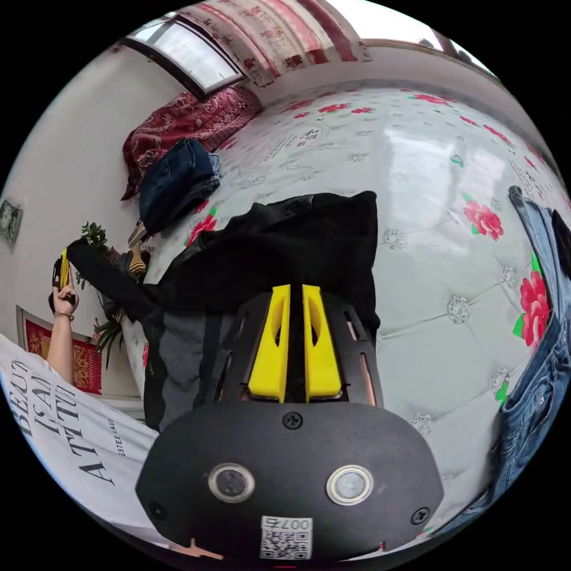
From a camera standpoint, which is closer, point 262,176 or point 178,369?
point 178,369

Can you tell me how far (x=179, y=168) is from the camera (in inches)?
16.22

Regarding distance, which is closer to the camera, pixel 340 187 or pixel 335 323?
pixel 335 323

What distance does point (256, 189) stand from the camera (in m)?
0.37

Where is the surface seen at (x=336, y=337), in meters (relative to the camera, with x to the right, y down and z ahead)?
(0.024, 0.022, 0.077)

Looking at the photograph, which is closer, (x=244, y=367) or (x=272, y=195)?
(x=244, y=367)

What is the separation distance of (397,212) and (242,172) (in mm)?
496

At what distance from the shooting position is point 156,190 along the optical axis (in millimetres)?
436

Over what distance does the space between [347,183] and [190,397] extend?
46.3cm

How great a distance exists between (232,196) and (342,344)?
0.49 metres

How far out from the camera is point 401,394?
12.7 cm

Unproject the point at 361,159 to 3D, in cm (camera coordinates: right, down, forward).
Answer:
(15.2, -26.9, 25.7)

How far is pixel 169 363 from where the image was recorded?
10.37 inches

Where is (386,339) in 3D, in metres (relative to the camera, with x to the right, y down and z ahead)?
(0.105, 0.050, 0.155)

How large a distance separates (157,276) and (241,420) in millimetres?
648

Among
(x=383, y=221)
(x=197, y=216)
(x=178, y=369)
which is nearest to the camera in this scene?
(x=383, y=221)

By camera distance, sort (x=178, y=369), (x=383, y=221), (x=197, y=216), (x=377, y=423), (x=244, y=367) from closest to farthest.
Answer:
(x=377, y=423)
(x=244, y=367)
(x=383, y=221)
(x=178, y=369)
(x=197, y=216)

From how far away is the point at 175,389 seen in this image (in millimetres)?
250

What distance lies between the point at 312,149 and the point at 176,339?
0.55 meters

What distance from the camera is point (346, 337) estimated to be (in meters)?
0.08

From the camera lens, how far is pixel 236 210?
0.38 m

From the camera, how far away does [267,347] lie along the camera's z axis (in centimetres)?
7.5

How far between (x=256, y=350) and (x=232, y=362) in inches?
0.48
